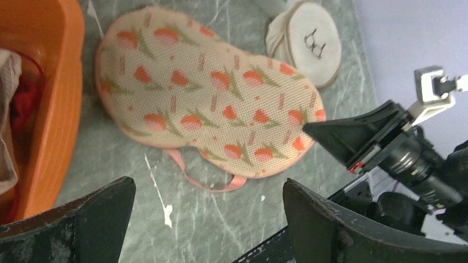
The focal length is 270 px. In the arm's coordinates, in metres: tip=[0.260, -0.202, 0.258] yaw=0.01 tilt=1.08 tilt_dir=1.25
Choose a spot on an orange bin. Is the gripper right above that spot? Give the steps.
Orange bin: pixel (35, 28)
Spot straight below the gripper: (119, 179)
Offset right in the picture ≈ -0.100 m
Offset up in the picture ≈ 0.152 m
Picture right, in the arm's axes = (cos(yaw), sin(yaw)) = (cos(0.01), sin(0.01)) = (1.000, 0.010)
Picture up, in the arm's axes = (-sin(yaw), cos(yaw)) = (-0.010, 1.000)
Move = offset right · picture right + offset up · picture up = -0.100 · (1.000, 0.010) + 0.152 · (-0.010, 1.000) = (-0.102, 0.151) m
New position = tip + move = (0.260, -0.202) + (-0.102, 0.151) = (0.158, -0.051) m
Distance to move = √((-0.102)² + 0.151²) = 0.182 m
Lined up (within 0.02 m)? 0.182 ≥ 0.02, so no
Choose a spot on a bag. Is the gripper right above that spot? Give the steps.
Bag: pixel (196, 93)
Spot straight below the gripper: (119, 179)
Offset right in the picture ≈ 0.083 m
Offset up in the picture ≈ 0.116 m
Picture right, in the arm's axes = (cos(yaw), sin(yaw)) = (cos(0.01), sin(0.01)) = (1.000, 0.010)
Picture up, in the arm's axes = (-sin(yaw), cos(yaw)) = (-0.010, 1.000)
Move = offset right · picture right + offset up · picture up = 0.083 · (1.000, 0.010) + 0.116 · (-0.010, 1.000) = (0.082, 0.117) m
New position = tip + move = (0.260, -0.202) + (0.082, 0.117) = (0.342, -0.085) m
Distance to move = √(0.082² + 0.117²) = 0.143 m
Lined up (within 0.02 m)? 0.143 ≥ 0.02, so no
